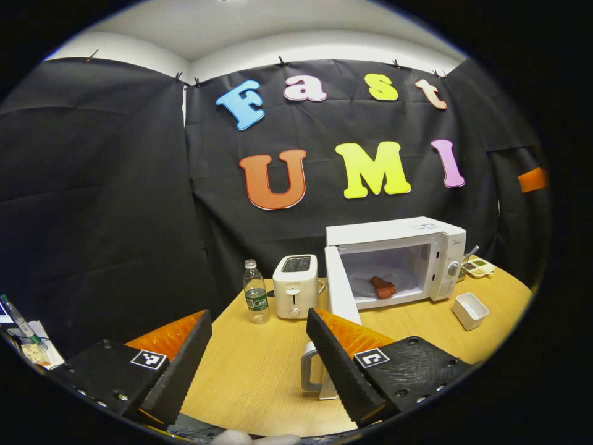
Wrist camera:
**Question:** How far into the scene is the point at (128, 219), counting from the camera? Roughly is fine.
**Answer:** Approx. 52 cm

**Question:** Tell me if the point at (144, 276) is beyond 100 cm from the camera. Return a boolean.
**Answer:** False

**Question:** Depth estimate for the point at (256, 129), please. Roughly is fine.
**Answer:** Approx. 83 cm

